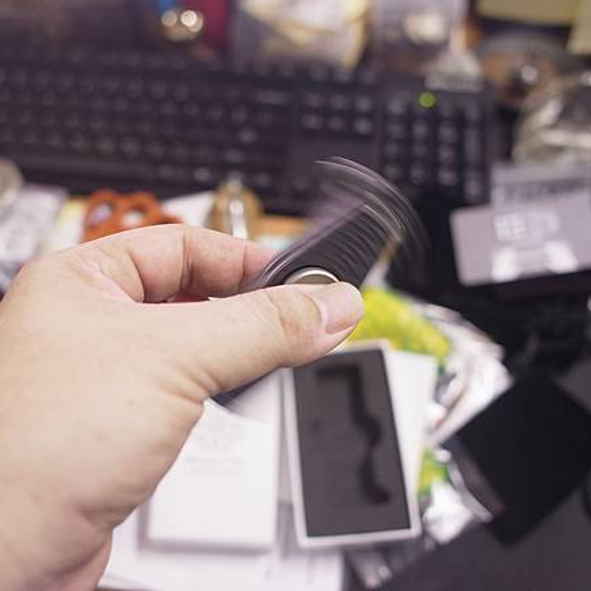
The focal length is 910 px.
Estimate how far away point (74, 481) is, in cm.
39.1
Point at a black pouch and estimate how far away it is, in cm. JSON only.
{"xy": [528, 453], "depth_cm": 56.4}
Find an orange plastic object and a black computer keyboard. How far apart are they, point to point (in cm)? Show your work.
Orange plastic object: at (122, 212), depth ≈ 61.0 cm
Black computer keyboard: at (199, 123), depth ≈ 65.4 cm
Difference across the image ≈ 8.3 cm
Depth difference = 65.4 - 61.0 = 4.4 cm
Straight-line distance = √(difference across the image² + depth difference²) = √(8.3² + 4.4²) = 9.4 cm
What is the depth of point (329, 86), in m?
0.665
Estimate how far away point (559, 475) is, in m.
0.558
